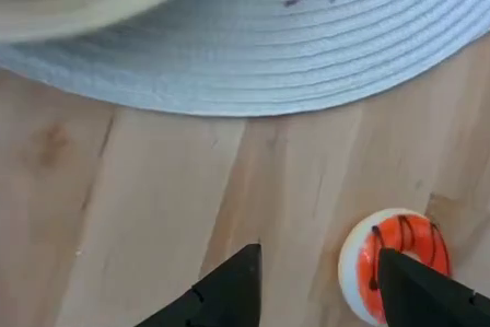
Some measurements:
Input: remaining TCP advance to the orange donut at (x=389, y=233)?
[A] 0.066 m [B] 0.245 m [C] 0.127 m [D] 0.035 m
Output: D
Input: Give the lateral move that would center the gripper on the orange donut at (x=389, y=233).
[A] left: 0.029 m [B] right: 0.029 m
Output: B
